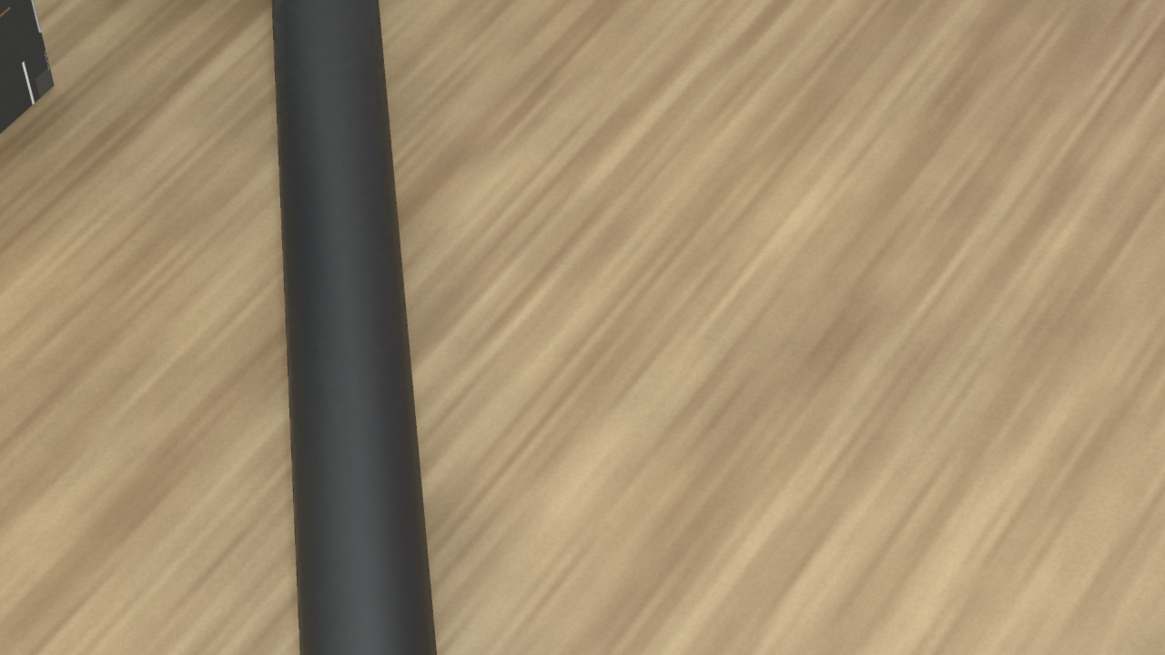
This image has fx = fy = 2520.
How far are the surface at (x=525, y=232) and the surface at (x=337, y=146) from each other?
4.7 cm
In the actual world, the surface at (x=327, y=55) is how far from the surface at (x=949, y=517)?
17.4 cm
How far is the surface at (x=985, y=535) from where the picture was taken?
49.3 cm
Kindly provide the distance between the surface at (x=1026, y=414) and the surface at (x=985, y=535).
3.3 cm
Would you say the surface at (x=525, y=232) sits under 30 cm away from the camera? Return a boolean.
false
